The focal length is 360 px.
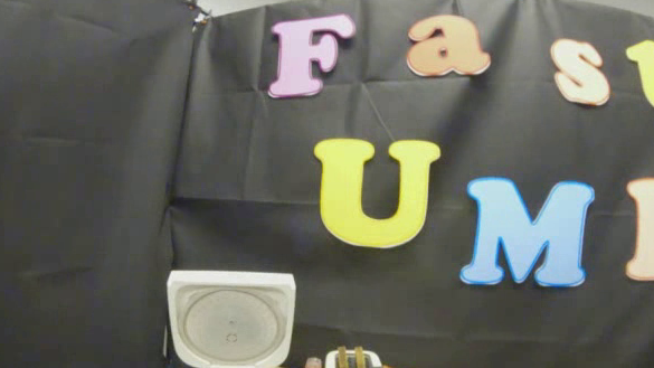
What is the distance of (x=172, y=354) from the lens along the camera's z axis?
3.668 feet

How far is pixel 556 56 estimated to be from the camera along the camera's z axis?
2.820 ft

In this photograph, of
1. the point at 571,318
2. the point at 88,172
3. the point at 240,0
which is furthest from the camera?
the point at 240,0

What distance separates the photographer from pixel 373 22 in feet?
3.718

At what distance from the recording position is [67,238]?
0.814 metres

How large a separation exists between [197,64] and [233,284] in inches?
44.71

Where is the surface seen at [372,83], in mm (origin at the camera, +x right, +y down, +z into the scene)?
(150, -367, 1098)

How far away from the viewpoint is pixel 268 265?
1.097m

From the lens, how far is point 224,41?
135.6 centimetres

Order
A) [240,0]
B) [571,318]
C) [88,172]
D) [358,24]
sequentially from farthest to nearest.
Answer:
1. [240,0]
2. [358,24]
3. [88,172]
4. [571,318]

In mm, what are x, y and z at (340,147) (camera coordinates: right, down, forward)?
(42, -128, 1080)

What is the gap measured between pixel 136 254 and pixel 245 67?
877mm

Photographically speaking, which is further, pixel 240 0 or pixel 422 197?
pixel 240 0

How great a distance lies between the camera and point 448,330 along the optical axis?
90.9 cm

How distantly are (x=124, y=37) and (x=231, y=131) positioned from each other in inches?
22.79

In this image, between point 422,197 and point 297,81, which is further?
point 297,81

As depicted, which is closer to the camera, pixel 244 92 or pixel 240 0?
pixel 244 92

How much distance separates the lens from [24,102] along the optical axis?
0.687 m

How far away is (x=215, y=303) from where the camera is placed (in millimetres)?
670

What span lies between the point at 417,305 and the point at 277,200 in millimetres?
564

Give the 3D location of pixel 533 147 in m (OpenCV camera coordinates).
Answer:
(0.579, -0.129, 0.876)

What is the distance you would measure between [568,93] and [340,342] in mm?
1102

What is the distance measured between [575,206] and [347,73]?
0.837 meters
